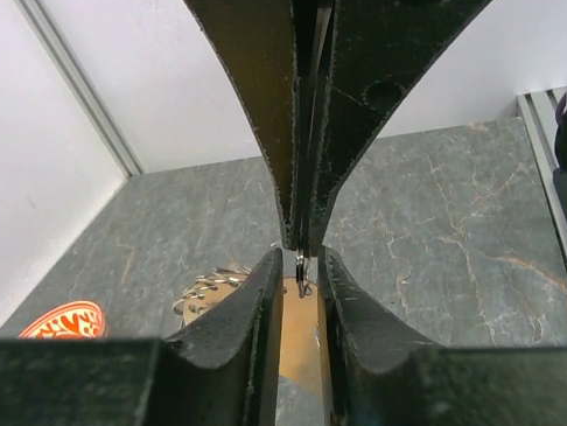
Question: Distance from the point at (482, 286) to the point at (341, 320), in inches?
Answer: 15.4 inches

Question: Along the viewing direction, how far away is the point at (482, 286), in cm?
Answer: 43.2 centimetres

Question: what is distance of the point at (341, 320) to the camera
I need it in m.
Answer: 0.090 metres

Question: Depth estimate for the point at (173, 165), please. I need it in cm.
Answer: 92.5 centimetres

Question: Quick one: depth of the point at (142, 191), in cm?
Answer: 83.5 centimetres

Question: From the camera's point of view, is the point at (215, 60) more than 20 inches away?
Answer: yes

